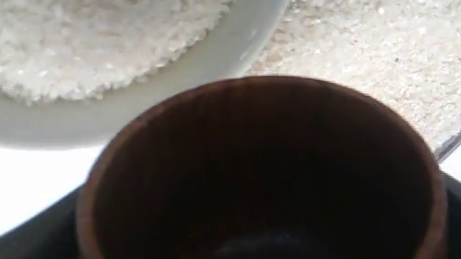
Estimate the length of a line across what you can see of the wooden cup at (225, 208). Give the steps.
Physical size ≈ 7.0 cm
Opposite edges: (77, 208), (445, 208)
Apparent size = 445 - 77 = 368 px
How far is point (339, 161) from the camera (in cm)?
11.9
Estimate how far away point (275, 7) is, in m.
0.156
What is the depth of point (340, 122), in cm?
11.4
